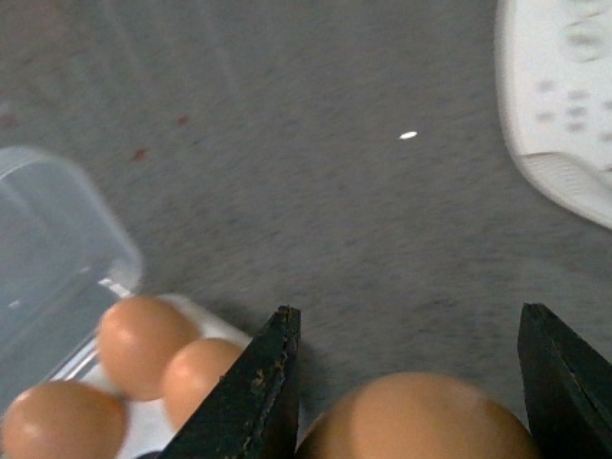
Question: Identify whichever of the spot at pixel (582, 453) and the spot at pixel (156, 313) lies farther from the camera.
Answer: The spot at pixel (156, 313)

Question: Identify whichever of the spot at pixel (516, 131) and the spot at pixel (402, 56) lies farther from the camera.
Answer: The spot at pixel (402, 56)

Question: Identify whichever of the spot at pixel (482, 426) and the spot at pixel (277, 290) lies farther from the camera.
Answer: The spot at pixel (277, 290)

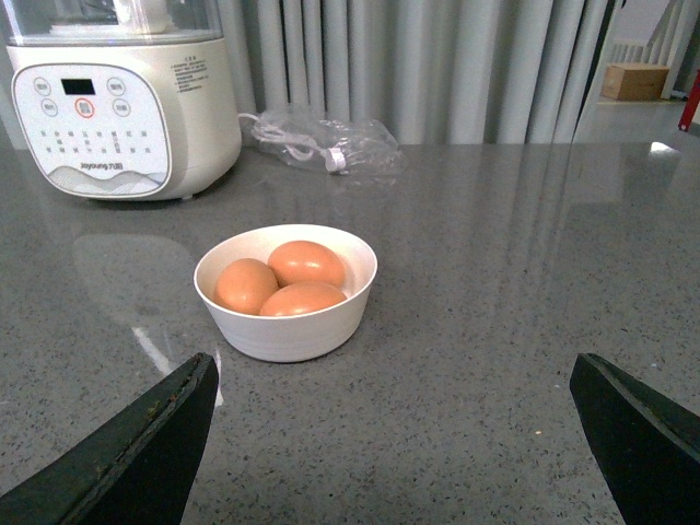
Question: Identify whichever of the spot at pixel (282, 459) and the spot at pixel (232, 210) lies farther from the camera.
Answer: The spot at pixel (232, 210)

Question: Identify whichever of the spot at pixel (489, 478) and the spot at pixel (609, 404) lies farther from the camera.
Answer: The spot at pixel (489, 478)

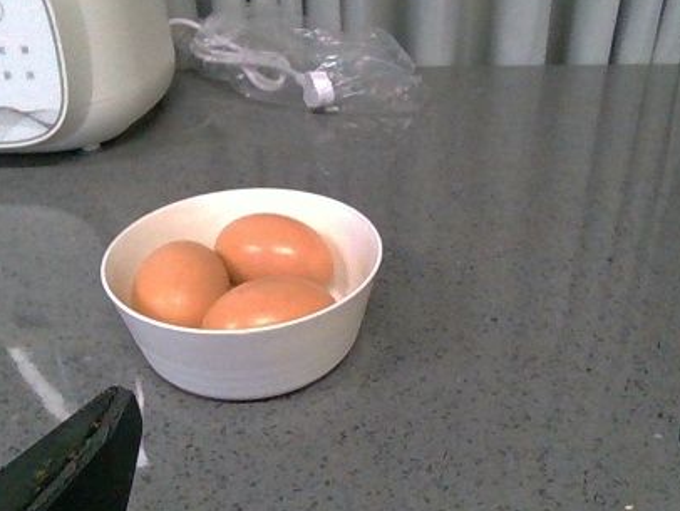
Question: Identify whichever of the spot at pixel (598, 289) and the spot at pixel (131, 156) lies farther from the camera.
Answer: The spot at pixel (131, 156)

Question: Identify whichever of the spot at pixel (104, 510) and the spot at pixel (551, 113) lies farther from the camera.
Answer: The spot at pixel (551, 113)

